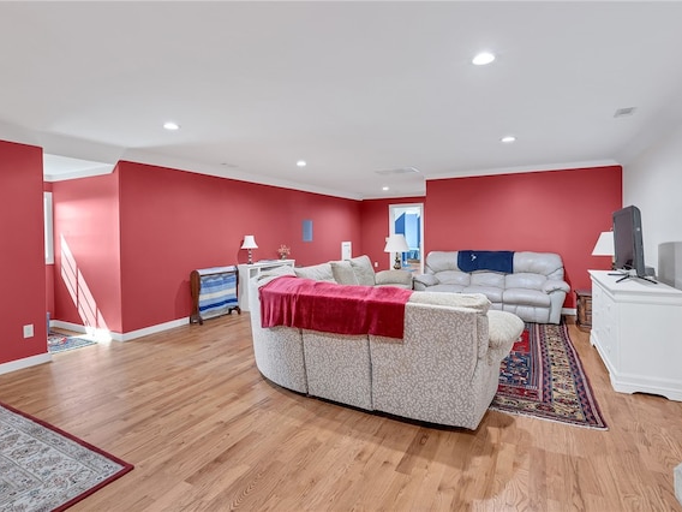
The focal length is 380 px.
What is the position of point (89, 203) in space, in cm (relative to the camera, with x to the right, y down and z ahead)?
(-340, -71, 501)

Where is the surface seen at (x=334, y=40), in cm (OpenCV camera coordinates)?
(-4, -120, 208)

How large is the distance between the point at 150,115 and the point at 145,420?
2.54m

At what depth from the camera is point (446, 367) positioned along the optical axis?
240cm

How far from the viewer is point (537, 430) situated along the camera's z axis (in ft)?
8.28

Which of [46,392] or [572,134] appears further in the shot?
[572,134]

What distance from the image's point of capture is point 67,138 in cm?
401

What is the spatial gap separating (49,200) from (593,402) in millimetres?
7022

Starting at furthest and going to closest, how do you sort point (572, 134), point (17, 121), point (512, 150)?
point (512, 150) > point (572, 134) > point (17, 121)

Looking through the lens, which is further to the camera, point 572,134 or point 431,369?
point 572,134

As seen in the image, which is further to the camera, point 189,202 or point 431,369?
point 189,202

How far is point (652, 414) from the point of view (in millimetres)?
2751

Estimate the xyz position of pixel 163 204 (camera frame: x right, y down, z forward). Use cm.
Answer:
(-248, -71, 520)

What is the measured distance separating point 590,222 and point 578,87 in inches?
151

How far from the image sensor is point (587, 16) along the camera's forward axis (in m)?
1.88

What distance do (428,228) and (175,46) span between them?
5.58m

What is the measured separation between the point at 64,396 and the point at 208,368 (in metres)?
1.18

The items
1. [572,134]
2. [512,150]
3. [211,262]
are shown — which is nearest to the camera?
[572,134]

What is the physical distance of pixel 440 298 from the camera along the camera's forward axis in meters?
2.45

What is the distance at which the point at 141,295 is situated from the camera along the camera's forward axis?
193 inches

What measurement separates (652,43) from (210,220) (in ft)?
17.7

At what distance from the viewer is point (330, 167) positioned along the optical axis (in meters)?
6.08

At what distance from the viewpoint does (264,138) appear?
4162 millimetres
